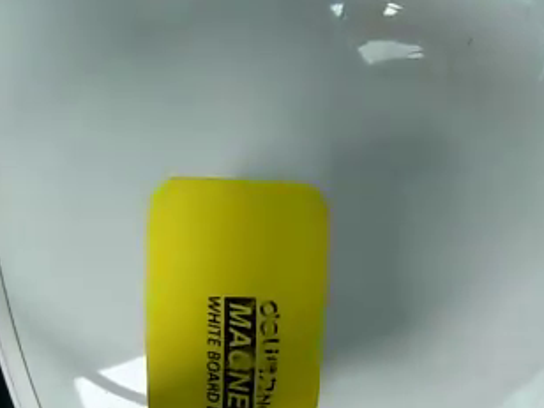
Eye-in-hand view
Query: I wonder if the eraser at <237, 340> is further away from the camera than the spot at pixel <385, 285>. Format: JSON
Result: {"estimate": false}
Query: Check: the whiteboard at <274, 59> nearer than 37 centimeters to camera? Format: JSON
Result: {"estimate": true}
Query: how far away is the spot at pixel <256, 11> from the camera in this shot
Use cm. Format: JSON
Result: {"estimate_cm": 21.3}
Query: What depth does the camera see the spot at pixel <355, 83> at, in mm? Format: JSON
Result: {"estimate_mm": 206}
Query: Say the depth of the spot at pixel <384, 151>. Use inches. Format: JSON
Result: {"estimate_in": 7.7}
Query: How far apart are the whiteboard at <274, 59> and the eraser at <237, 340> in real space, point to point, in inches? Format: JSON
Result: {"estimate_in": 6.6}
